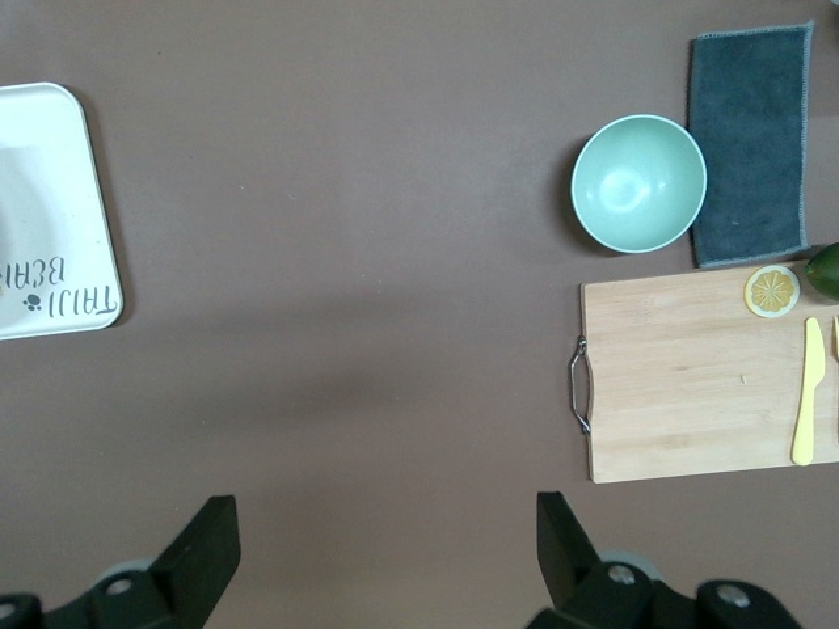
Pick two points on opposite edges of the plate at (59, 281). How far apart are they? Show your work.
Real size ~ 26.7 cm
Opposite edges: (61, 87), (61, 332)
Size in the image = 332 - 87 = 245 px
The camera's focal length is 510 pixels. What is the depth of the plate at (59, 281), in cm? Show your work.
Depth = focal length * real size / size in the image = 510 * 26.7 / 245 = 55.6 cm
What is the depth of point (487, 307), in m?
0.57
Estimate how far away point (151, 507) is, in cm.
61.3
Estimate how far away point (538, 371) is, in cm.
58.1
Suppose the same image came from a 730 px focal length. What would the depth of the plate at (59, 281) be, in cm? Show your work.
Depth = focal length * real size / size in the image = 730 * 26.7 / 245 = 79.6 cm
